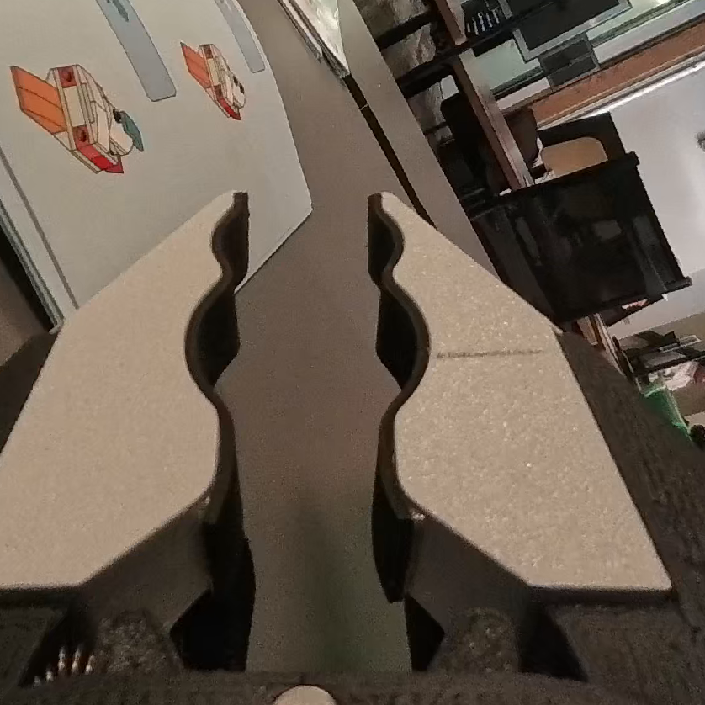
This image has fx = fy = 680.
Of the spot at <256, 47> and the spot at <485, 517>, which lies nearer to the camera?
spot at <485, 517>
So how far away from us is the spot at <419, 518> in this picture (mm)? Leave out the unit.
74
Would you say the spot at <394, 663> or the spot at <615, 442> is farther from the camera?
spot at <394, 663>
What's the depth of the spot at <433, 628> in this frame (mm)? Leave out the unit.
228
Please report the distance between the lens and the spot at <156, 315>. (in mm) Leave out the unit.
96
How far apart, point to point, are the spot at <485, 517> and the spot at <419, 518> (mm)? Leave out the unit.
7
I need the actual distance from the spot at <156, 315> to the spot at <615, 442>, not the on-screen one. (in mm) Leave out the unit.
62
